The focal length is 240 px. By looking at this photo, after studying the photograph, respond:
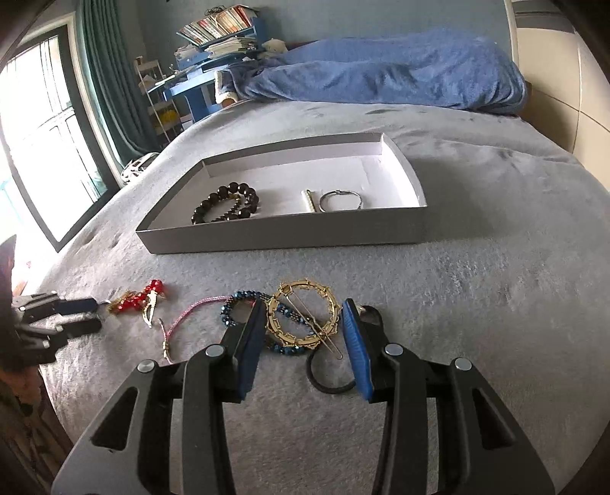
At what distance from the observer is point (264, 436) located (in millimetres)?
97

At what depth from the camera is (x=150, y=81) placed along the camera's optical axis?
4.540ft

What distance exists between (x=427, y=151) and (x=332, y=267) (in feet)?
0.953

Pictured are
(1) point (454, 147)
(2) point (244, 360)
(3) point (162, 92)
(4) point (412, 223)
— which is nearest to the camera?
(2) point (244, 360)

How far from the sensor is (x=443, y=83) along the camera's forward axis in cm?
59.5

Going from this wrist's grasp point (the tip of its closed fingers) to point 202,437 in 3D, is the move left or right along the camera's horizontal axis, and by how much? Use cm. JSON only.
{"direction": "left", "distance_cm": 2.5}

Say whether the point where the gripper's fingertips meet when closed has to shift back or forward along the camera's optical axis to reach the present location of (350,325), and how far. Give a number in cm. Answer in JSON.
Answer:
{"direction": "back", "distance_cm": 2.9}

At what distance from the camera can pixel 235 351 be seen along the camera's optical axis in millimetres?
79

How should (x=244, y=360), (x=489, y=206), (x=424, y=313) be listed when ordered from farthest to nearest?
(x=489, y=206) → (x=424, y=313) → (x=244, y=360)

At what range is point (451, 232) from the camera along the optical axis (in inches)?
7.26

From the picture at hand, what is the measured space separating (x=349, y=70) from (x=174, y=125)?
181.8cm

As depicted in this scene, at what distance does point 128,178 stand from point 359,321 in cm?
186.3

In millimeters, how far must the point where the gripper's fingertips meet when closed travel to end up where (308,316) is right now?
27

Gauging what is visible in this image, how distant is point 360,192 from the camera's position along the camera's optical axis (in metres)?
0.249

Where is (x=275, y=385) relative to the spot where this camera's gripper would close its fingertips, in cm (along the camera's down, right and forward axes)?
(4.4, -1.7, -0.8)

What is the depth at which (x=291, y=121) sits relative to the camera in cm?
56.6

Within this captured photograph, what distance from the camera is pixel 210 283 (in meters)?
0.192

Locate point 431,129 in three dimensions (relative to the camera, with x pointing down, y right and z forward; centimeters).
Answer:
(-26.7, 28.6, 41.0)

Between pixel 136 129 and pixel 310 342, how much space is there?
2247 millimetres

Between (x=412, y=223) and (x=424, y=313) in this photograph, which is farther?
(x=412, y=223)

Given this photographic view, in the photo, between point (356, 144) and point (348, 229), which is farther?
point (356, 144)

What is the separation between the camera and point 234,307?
6.60 inches

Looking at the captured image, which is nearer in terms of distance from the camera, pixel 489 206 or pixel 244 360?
pixel 244 360

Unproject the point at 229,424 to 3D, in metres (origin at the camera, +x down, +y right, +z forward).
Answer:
(0.102, -0.042, 0.104)

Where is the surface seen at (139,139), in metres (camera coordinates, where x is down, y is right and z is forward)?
(-0.957, -1.410, 1.509)

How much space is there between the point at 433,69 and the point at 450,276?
3.156 feet

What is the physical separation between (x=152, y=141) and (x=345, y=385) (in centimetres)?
233.2
